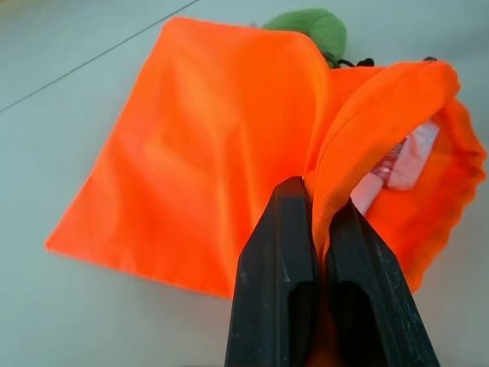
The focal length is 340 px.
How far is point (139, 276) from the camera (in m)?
0.141
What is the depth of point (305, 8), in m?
0.268
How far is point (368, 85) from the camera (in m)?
0.079
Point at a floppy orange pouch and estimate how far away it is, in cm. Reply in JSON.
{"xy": [234, 111], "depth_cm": 13.0}
